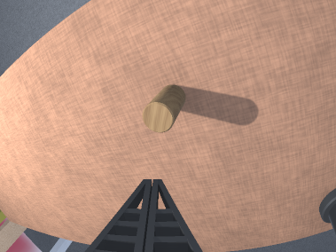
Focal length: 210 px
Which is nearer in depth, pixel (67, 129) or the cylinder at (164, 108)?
That's the cylinder at (164, 108).
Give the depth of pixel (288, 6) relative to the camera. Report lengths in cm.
It's roughly 18.3 centimeters from the lens.
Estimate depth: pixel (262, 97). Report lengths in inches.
Roughly 9.5 inches.
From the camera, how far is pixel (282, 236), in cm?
It's about 34.7 centimeters away.
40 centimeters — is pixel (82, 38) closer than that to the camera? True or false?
True.
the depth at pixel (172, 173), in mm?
Approximately 331 millimeters.
